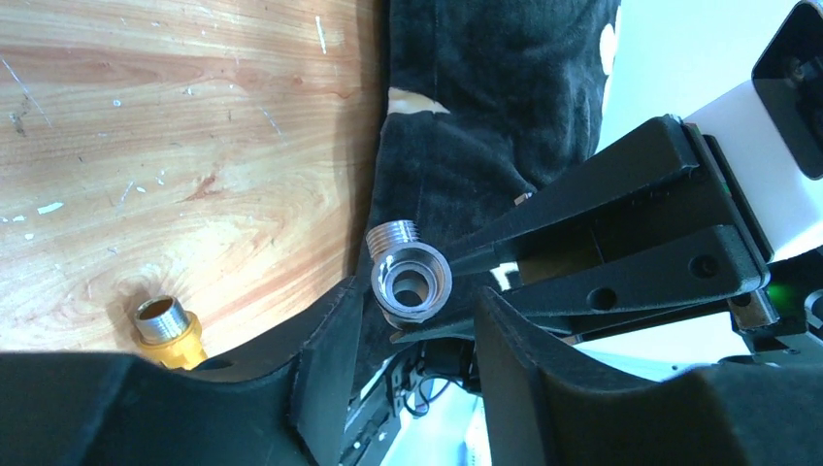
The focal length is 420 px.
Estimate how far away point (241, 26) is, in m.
0.248
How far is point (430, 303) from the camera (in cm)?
14.0
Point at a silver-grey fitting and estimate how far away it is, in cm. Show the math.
Location: (410, 271)
Opposite edges: (371, 288), (441, 253)
Size in the image = √((441 − 371)² + (288 − 253)²) = 78 px
Actual size ≈ 2.6 cm
Depth = focal length × actual size / size in the image = 420 × 2.6 / 78 = 14.0 cm
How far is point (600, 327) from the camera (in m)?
0.174
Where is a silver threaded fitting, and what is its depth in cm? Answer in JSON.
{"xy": [161, 319], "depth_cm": 19.5}
